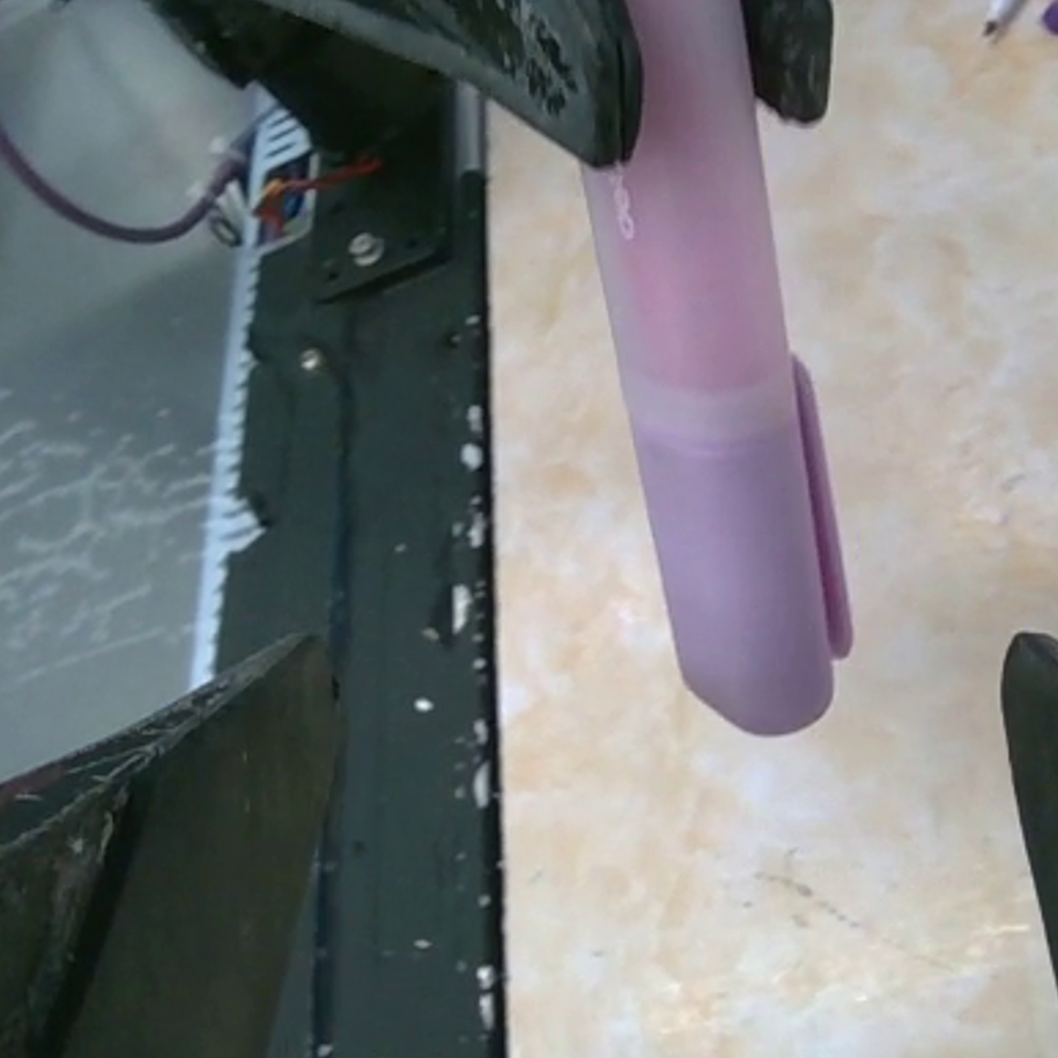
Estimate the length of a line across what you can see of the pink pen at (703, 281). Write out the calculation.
Real size ≈ 1.8 cm
Endpoints: (606, 298), (776, 269)
Size in pixels = √((776 − 606)² + (298 − 269)²) = 172 px
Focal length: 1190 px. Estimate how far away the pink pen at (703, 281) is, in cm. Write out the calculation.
Distance = focal length × real size / size in pixels = 1190 × 1.8 / 172 = 12.5 cm
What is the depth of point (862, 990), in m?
0.31
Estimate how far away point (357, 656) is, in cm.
42.3
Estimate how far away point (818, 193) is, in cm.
43.0
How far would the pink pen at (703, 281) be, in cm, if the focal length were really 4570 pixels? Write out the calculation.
Distance = focal length × real size / size in pixels = 4570 × 1.8 / 172 = 47.8 cm
